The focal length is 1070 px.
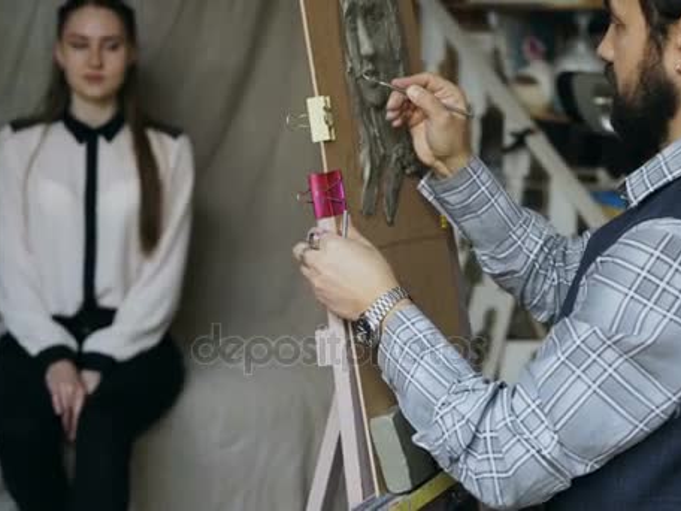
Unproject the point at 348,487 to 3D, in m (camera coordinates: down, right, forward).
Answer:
(0.26, 0.01, 1.19)

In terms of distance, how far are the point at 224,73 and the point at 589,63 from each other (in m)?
0.98

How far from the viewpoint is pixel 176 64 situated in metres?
2.33

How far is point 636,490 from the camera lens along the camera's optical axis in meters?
1.02

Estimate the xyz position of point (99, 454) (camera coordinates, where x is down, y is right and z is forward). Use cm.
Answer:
(35, -42, 188)

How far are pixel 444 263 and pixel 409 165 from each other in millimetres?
148

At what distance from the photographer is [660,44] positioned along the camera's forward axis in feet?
3.35

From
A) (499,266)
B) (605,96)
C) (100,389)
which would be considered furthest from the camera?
(605,96)

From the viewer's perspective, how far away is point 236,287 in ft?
7.93

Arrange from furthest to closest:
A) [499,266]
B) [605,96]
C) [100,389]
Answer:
1. [605,96]
2. [100,389]
3. [499,266]

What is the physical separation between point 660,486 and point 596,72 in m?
1.62

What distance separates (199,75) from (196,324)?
55 centimetres

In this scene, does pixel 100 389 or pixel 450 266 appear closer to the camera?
pixel 450 266

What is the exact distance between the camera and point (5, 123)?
7.34 ft

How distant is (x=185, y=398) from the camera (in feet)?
6.77

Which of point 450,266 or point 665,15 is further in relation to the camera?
point 450,266

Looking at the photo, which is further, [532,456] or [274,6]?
[274,6]

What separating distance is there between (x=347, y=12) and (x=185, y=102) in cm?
111

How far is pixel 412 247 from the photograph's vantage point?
4.47ft

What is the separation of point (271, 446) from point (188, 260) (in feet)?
1.68

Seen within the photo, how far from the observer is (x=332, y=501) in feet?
4.48

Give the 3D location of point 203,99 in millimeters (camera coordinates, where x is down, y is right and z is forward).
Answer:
(-344, -301, 2353)

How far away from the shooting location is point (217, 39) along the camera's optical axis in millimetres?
2332
